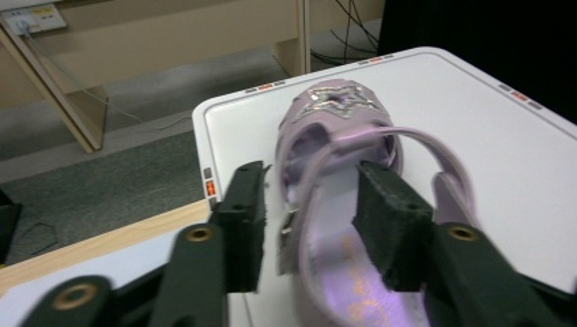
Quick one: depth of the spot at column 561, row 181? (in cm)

17.0 cm.

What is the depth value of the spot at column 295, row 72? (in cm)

186.3 cm.

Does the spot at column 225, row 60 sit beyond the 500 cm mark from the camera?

No.

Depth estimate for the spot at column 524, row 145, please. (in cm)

19.3 cm.

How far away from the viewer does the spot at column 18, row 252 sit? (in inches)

45.8 in.

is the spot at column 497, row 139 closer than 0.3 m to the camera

Yes.

